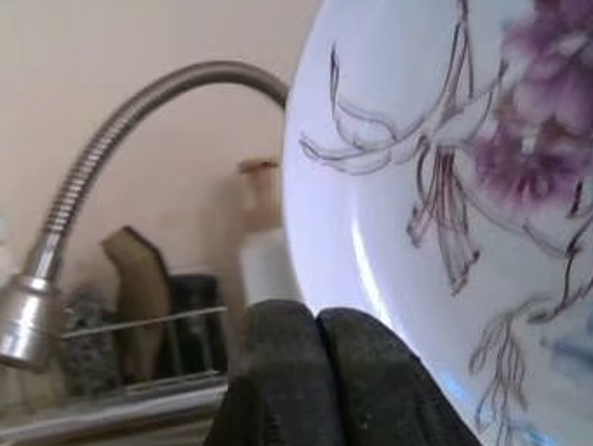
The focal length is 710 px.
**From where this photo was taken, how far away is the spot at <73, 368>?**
about 51.8 centimeters

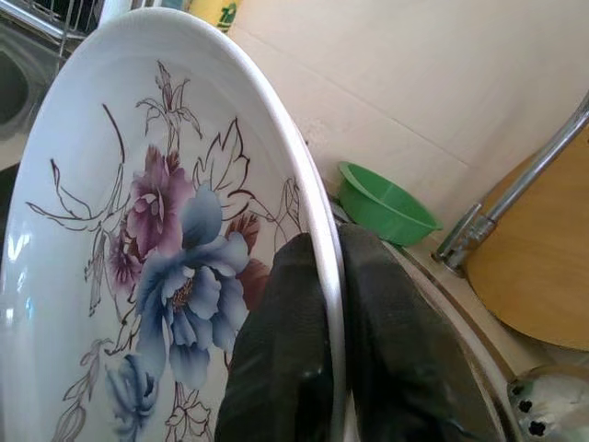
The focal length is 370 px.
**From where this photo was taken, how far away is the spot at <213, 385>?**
about 12.5 centimeters

